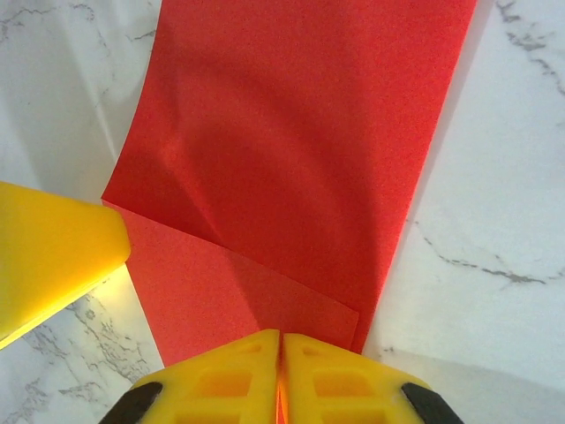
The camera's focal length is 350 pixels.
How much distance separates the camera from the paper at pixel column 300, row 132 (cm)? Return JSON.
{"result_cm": 9}
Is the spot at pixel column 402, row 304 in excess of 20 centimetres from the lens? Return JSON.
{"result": false}
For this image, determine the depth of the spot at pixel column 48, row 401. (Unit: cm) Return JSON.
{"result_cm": 15}
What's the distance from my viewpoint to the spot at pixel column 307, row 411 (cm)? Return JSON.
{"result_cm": 6}
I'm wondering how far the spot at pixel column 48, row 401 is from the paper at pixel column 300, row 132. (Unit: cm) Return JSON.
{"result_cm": 16}
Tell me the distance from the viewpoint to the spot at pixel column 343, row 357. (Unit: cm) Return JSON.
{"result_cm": 7}
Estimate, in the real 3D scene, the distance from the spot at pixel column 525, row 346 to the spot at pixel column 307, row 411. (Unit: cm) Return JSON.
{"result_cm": 5}
